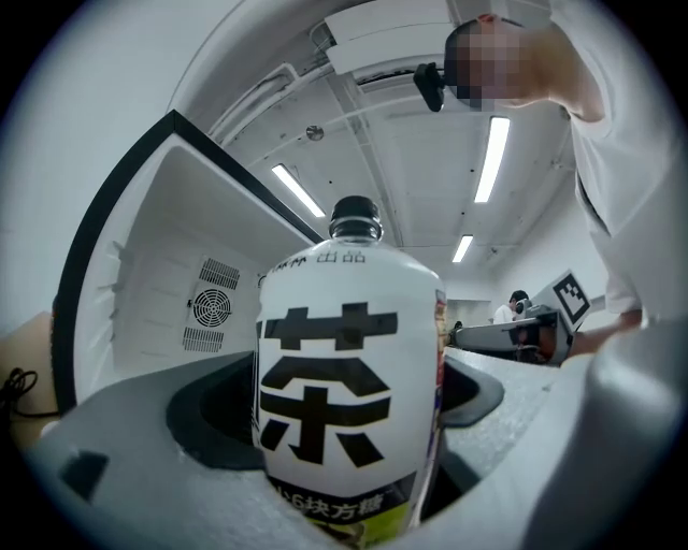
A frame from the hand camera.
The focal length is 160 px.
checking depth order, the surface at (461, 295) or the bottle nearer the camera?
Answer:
bottle
